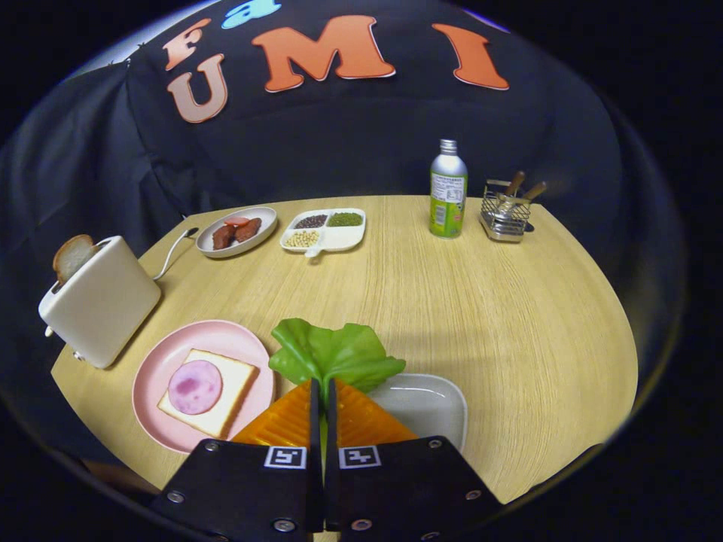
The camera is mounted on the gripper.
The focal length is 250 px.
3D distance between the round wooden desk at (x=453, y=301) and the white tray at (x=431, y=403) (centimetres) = 15.8
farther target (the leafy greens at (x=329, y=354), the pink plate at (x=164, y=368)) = pink plate
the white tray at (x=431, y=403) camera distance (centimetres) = 18.7
